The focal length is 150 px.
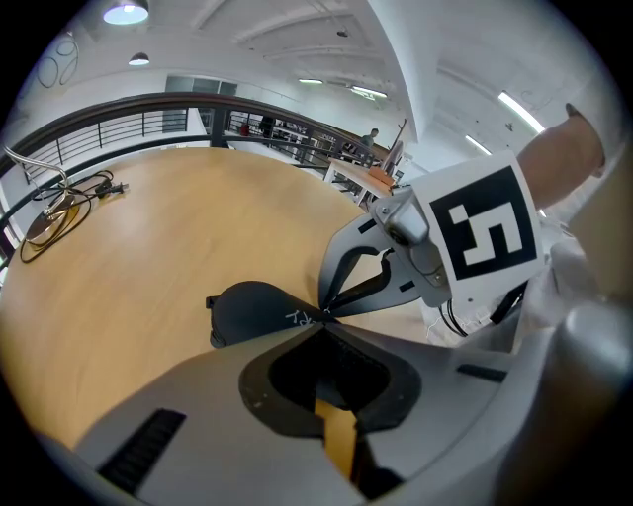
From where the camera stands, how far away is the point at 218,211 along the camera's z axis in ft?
0.789

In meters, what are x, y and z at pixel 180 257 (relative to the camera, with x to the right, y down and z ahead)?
(-0.184, 0.005, 0.156)

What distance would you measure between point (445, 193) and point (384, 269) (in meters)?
0.083

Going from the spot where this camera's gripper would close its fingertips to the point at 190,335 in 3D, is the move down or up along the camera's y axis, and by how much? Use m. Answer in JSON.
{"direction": "down", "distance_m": 0.028}

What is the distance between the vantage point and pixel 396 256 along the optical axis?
0.400ft

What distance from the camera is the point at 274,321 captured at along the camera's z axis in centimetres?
11.5

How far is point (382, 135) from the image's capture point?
4289mm

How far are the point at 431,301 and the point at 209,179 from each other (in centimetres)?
48.1

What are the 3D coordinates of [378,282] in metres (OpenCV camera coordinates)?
(0.058, 0.029, 0.141)

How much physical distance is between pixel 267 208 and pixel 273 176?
207 mm

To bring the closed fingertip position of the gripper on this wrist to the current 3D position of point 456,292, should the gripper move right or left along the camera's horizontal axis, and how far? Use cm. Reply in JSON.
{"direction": "right", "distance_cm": 8.1}

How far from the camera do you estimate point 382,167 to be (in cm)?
211.6

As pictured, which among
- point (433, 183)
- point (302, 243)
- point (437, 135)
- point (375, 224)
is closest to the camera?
point (433, 183)

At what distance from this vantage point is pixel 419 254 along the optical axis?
0.101 m

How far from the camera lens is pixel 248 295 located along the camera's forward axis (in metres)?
0.124

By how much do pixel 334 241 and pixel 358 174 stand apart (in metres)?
1.146

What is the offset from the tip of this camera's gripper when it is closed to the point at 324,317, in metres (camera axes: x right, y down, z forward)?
(-0.003, 0.007, 0.023)

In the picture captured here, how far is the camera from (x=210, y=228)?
20.7cm

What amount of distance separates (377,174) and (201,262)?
4.785 feet

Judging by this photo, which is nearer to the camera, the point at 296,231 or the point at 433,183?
the point at 433,183

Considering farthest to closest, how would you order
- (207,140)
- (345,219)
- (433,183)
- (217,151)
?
1. (207,140)
2. (217,151)
3. (345,219)
4. (433,183)

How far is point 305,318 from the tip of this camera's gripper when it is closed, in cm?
2.7

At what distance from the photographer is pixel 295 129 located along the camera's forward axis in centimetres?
341.5

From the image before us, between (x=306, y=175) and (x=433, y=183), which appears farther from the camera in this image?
(x=306, y=175)

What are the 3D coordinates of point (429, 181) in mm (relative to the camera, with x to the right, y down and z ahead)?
(65, -43, 72)

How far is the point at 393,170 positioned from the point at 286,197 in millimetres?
2474

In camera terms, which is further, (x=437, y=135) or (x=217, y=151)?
(x=437, y=135)
